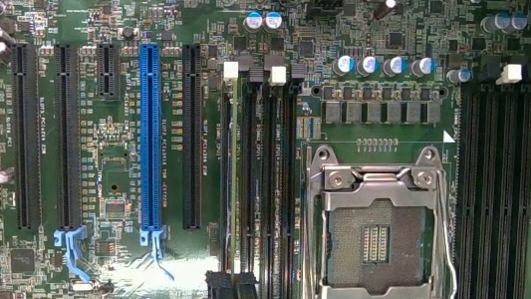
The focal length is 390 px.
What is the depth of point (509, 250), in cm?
20.9
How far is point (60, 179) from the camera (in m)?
0.20
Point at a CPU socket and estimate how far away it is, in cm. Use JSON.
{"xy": [377, 246], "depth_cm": 20.5}
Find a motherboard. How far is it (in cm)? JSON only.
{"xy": [141, 130], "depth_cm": 19.2}
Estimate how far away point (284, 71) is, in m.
0.18
